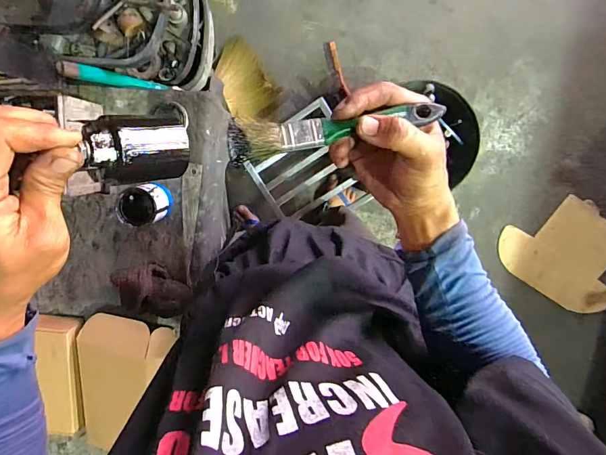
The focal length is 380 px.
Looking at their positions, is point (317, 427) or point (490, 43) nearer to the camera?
point (317, 427)

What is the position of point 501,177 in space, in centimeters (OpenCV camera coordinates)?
(71.1, -17.9, 144.1)

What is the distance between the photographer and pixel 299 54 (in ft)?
4.381

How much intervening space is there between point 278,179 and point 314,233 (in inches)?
25.67

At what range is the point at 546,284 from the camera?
1.574 meters

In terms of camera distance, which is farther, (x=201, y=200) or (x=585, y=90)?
(x=585, y=90)

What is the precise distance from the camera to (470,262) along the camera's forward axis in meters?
0.378

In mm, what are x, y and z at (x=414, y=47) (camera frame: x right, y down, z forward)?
(377, -617, 1346)

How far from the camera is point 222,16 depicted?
1326 mm

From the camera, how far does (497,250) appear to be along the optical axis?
1.483 meters

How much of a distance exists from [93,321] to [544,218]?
1540 mm

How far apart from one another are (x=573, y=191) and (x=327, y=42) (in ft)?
3.366

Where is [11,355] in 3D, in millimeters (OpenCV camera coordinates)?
(-214, 94, 262)

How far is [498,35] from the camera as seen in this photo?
4.310 feet

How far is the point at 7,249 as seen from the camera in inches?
8.39

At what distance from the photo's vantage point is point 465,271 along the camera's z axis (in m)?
0.370

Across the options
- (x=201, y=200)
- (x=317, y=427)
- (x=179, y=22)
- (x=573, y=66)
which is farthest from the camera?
(x=573, y=66)

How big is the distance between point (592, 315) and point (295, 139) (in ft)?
5.560

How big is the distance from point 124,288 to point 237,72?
84.0 cm

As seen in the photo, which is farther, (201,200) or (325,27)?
(325,27)

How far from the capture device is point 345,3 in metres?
1.353

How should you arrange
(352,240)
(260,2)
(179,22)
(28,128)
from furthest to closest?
(260,2) > (179,22) > (352,240) > (28,128)

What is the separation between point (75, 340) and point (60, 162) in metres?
0.785
